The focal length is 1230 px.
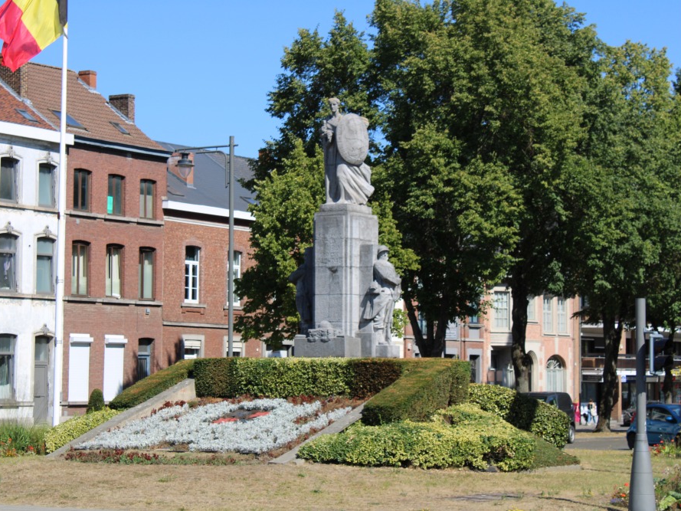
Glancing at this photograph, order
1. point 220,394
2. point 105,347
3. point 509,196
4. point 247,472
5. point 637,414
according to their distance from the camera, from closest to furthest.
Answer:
point 637,414, point 247,472, point 220,394, point 509,196, point 105,347

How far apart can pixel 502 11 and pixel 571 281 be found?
1070 cm

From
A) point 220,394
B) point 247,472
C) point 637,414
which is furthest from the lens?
point 220,394

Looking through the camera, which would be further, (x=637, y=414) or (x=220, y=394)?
(x=220, y=394)

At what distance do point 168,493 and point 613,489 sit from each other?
6289 mm

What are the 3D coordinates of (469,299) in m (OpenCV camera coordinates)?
(4.44, 1.51, 42.40)

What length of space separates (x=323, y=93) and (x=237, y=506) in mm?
27947

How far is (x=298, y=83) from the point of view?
42.0 meters

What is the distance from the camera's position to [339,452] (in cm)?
1974

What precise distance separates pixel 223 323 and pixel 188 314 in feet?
6.65

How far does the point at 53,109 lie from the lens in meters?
47.4

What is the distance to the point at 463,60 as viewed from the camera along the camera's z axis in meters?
38.6

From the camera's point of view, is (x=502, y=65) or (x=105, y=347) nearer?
(x=502, y=65)

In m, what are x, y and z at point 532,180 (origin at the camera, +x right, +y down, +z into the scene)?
(6.13, -2.39, 39.21)

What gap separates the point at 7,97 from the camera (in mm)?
45377

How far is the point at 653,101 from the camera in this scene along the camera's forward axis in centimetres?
4324

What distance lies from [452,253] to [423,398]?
18.8 m

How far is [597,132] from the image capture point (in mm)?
41771

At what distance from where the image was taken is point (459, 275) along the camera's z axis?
1609 inches

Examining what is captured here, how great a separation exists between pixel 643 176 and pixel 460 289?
7.20m

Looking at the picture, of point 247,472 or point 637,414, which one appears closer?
point 637,414

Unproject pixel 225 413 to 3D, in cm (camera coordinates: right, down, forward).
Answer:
(-217, 299, 2321)

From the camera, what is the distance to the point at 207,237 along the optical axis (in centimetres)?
5206
